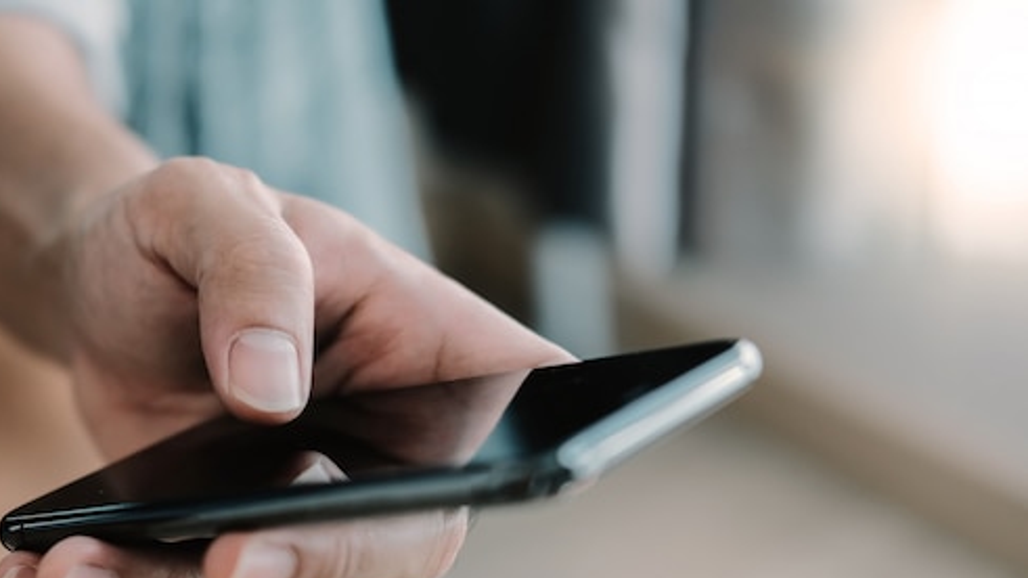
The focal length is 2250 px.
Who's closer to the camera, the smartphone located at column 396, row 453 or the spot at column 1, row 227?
The smartphone located at column 396, row 453.
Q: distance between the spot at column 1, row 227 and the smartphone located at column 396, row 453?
About 199 millimeters.
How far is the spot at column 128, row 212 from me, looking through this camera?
About 479 millimeters.
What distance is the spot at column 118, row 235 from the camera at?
About 485 millimeters.
